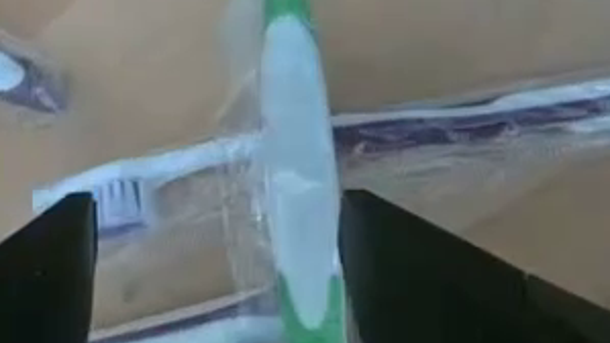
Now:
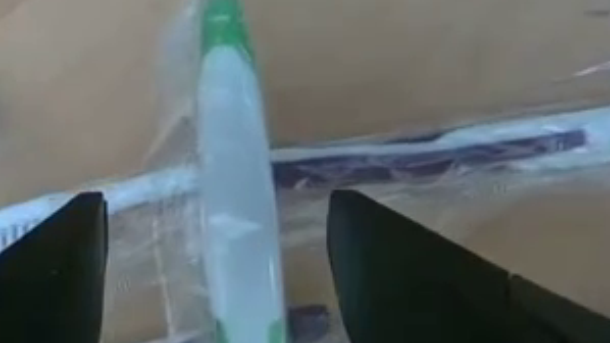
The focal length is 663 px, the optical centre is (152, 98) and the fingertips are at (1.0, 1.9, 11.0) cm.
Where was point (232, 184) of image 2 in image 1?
[293, 148]
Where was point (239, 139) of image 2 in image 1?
[300, 106]
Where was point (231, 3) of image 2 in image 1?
out of view
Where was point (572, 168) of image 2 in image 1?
out of view
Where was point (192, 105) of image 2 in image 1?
[255, 75]
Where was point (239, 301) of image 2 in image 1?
[300, 256]
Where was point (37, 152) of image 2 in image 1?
[113, 120]
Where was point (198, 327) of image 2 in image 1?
[263, 283]
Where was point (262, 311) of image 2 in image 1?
[322, 265]
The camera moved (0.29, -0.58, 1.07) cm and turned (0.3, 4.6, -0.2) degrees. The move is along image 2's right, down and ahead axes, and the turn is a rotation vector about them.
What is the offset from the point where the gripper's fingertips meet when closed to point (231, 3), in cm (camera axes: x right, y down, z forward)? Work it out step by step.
In image 1: out of view, so can't triangulate
Estimated depth ≈ 12.8 cm
Right of the camera = (x - centre x) · depth / focal length = (231 - 152) · 12.8 / 663 = 1.5 cm
Down from the camera = (y - centre y) · depth / focal length = (3 - 98) · 12.8 / 663 = -1.8 cm
Offset = (right, down, depth) - fingertips = (1.5, -1.8, 12.8) - (1.0, 1.9, 11.0) = (0.5, -3.7, 1.8) cm
Would the fingertips close on that exact spot? no
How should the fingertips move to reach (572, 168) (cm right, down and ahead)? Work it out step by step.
In image 1: out of view, so can't triangulate
Estimated depth ≈ 12.0 cm
Right of the camera = (x - centre x) · depth / focal length = (572 - 152) · 12.0 / 663 = 7.6 cm
Down from the camera = (y - centre y) · depth / focal length = (168 - 98) · 12.0 / 663 = 1.3 cm
Offset = (right, down, depth) - fingertips = (7.6, 1.3, 12.0) - (1.0, 1.9, 11.0) = (6.6, -0.6, 1.0) cm
Would the fingertips close on that exact spot? no
